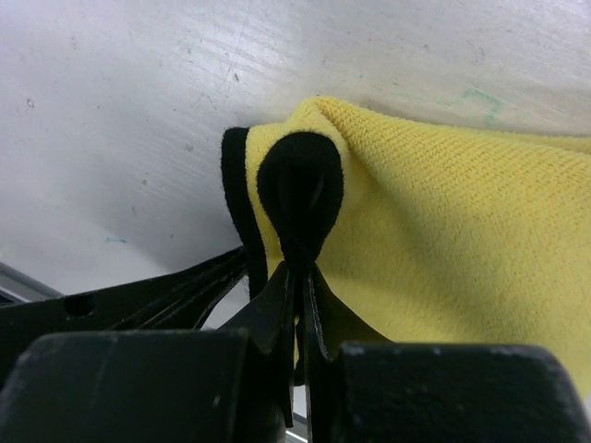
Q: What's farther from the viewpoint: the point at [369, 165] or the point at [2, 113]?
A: the point at [2, 113]
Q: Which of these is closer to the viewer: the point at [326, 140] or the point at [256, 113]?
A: the point at [326, 140]
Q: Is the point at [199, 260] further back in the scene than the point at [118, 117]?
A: yes
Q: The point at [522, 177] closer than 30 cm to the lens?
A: yes
